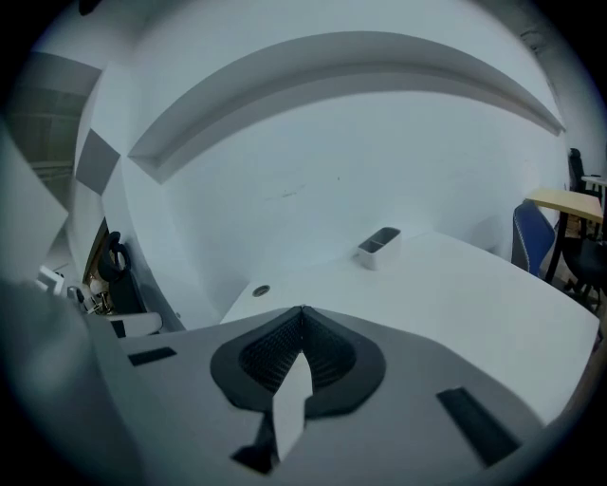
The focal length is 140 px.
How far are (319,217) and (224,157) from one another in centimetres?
37.8

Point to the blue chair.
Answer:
(534, 236)

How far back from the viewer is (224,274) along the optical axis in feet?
1.80

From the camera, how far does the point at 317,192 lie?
422mm

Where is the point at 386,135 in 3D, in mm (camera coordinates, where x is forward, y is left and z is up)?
(347, -249, 329)

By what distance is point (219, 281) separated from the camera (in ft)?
1.84

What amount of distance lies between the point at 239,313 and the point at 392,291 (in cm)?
40.0

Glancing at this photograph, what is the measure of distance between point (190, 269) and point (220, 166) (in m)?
0.47

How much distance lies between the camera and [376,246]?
395 millimetres

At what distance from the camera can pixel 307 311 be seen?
0.10 m

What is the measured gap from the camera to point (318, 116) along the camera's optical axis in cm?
34.6

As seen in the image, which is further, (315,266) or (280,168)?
(315,266)

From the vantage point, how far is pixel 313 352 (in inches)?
3.53

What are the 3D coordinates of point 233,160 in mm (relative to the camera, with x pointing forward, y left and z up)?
(403, 234, 264)

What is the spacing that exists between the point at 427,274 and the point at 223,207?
2.090 ft

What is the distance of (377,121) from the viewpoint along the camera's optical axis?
336 mm

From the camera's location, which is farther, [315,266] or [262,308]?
[315,266]
